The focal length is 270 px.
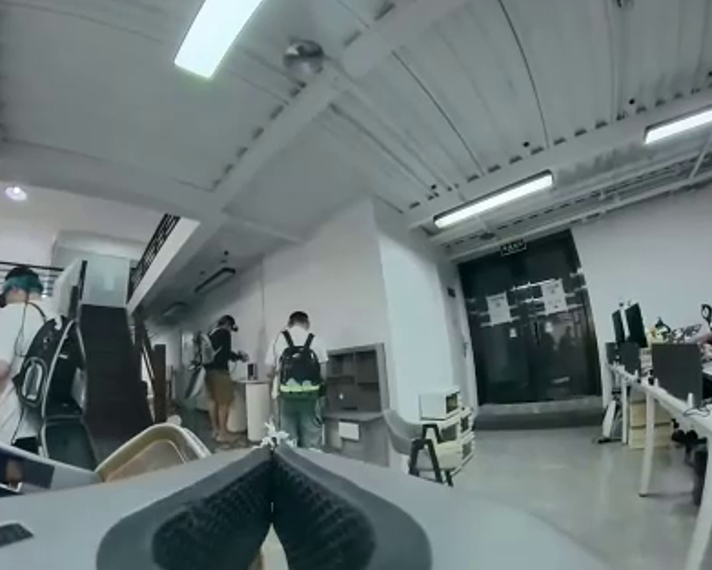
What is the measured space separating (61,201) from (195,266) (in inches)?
126.72

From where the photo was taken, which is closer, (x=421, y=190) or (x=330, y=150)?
(x=330, y=150)

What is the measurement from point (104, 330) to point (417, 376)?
5.340 meters

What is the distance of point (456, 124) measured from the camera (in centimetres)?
240.9

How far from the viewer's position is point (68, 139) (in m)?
1.356

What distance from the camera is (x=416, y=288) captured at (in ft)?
11.205

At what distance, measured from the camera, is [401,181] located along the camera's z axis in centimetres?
312.5

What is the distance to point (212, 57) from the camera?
1.013 metres

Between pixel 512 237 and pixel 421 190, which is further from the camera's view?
pixel 512 237

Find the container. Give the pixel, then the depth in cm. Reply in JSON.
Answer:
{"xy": [139, 454], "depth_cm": 17.0}

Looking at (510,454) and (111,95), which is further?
(510,454)

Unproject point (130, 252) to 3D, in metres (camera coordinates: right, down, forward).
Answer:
(-5.265, -0.926, 5.096)

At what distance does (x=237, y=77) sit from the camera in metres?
1.554

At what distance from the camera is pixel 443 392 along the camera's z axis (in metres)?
2.744

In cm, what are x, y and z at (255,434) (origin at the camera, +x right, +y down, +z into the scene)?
(-118.0, 190.4, 301.3)

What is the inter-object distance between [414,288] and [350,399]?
1.482 m

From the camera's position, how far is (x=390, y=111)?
85.54 inches

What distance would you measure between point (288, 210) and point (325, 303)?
1.213 metres
